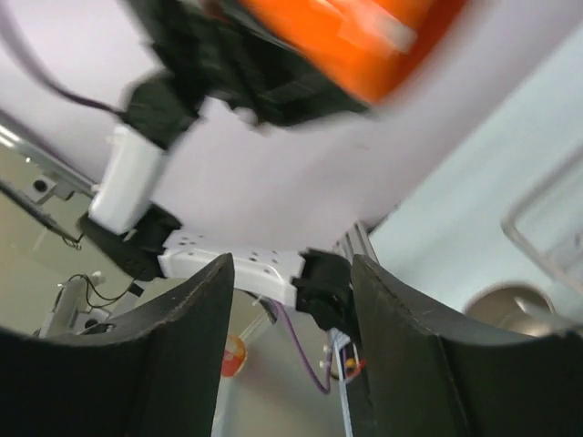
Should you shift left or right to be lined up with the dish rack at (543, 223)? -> Right
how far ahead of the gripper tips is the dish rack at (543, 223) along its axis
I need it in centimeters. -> 16.9 cm
